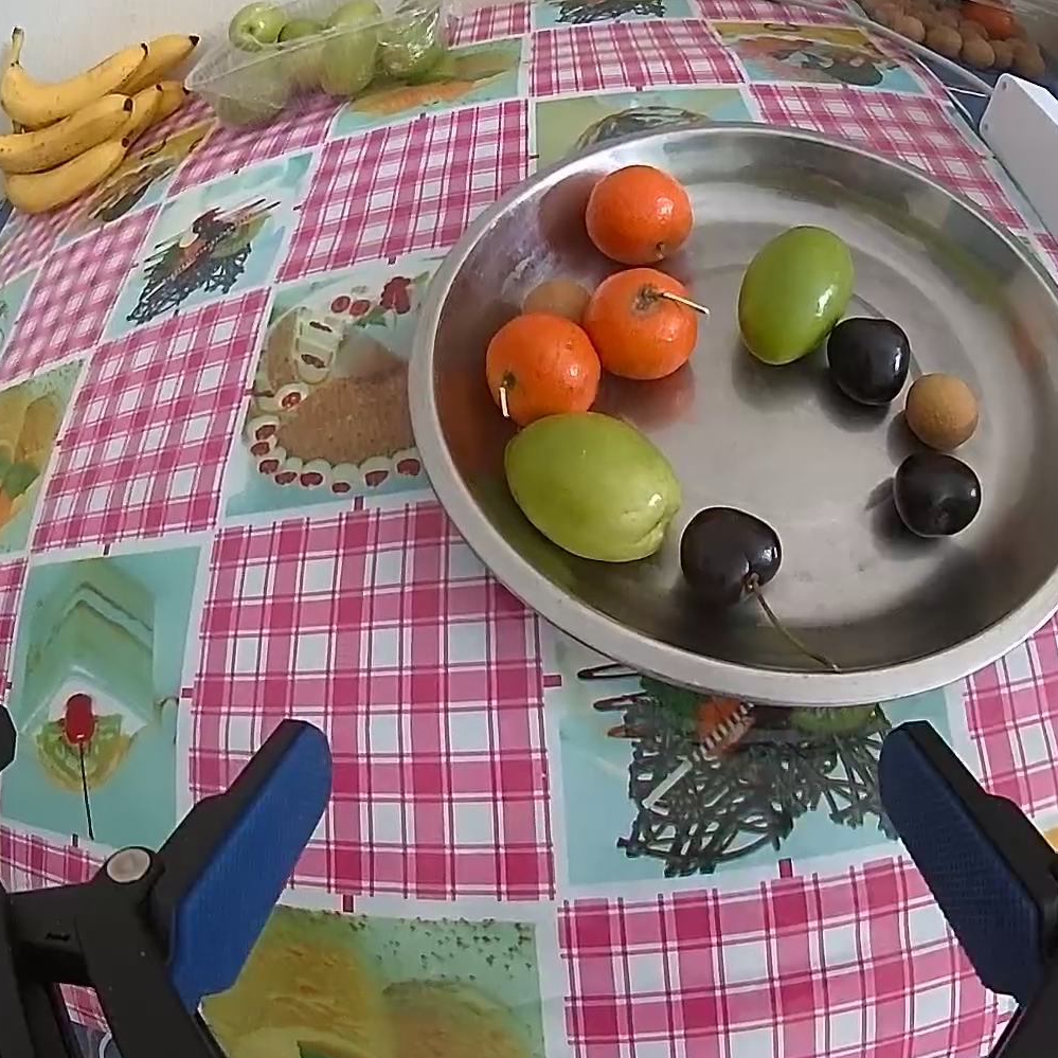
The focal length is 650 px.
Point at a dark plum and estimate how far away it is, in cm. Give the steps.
Location: (730, 551)
Edge pixels: (684, 577), (769, 526)
Size in pixels = sqrt((769 - 684)^2 + (577 - 526)^2) = 99 px
Actual size ≈ 2.8 cm
Depth = focal length * actual size / size in pixels = 650 * 2.8 / 99 = 18.4 cm
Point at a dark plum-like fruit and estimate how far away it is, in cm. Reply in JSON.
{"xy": [935, 488], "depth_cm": 17.4}
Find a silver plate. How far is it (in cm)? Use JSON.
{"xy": [907, 613], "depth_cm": 17.6}
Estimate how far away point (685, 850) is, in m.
0.159
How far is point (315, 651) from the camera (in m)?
0.191
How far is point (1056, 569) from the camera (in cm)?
14.9
